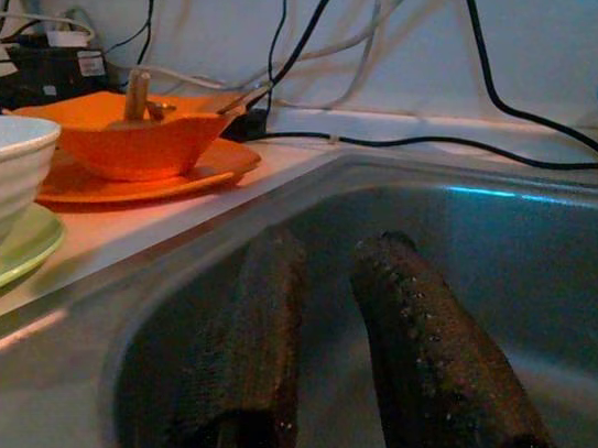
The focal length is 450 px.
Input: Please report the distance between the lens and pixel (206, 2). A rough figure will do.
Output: Approx. 56 centimetres.
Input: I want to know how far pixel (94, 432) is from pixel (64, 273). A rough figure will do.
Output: Approx. 12 centimetres.
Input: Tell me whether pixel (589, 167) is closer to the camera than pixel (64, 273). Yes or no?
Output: No.
